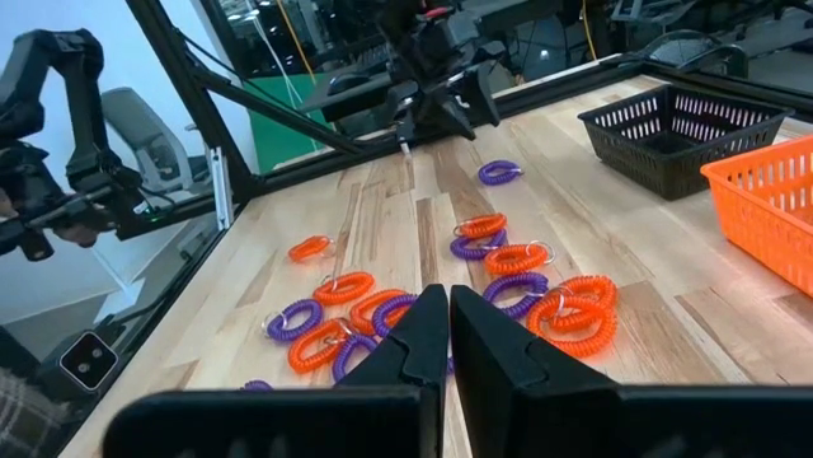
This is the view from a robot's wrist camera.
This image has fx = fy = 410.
**How far must I translate sideways so my jaws align with the orange spring keychain at 348,286, in centimeters? A rough figure will do. Spell it out.**
seven centimetres left

**how far is the purple keychain at 498,172 away from the gripper tips
(Unit: centimeters) A rough figure will do. Spell it out.**
forty-four centimetres

**Left or right: where is the orange basket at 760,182 relative to the jaws?**
right

**how far till the fingertips are even with the orange basket
(Unit: centimeters) A rough figure will do. Spell it out.**
nineteen centimetres

